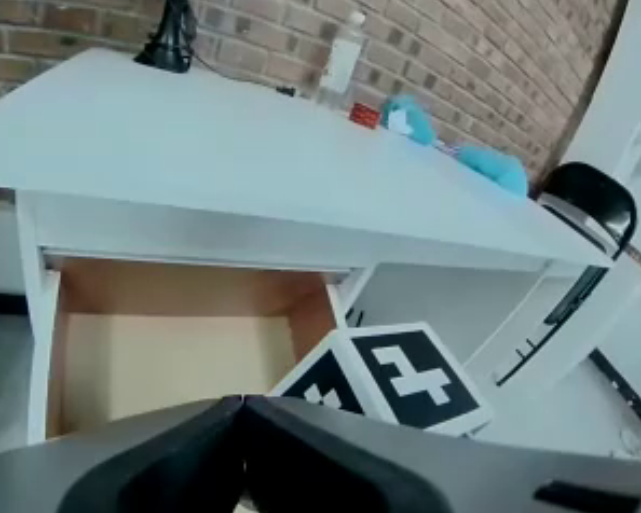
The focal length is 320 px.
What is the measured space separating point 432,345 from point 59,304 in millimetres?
277

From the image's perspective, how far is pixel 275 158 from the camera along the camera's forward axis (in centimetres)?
25.1

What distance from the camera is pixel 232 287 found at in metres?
0.329

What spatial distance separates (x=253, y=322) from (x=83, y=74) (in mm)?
362

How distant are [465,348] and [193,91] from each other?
78.0cm

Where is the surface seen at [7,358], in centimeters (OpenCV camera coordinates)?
(-76.8, 28.1, 57.5)

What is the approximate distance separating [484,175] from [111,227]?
91.2 centimetres

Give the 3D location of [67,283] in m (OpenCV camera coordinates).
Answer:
(-0.222, 0.027, 0.237)

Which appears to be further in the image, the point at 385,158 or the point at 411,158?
the point at 411,158

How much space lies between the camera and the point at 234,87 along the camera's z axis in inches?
20.24

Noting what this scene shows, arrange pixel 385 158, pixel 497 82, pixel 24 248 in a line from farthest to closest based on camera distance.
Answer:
1. pixel 497 82
2. pixel 385 158
3. pixel 24 248

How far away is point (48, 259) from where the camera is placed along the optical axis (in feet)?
0.655

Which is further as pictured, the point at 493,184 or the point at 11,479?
the point at 493,184

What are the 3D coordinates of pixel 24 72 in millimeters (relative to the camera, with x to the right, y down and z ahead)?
(-561, -371, 419)

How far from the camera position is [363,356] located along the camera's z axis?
0.482ft

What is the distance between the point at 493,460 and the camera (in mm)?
64

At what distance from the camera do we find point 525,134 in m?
1.256

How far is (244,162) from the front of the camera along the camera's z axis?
0.213m

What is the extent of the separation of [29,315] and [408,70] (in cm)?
127.8

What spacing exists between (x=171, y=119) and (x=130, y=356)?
249 mm

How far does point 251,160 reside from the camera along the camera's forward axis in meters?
0.223

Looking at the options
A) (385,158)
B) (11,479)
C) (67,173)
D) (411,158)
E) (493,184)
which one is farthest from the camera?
(493,184)

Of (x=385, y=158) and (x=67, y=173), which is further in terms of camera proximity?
(x=385, y=158)
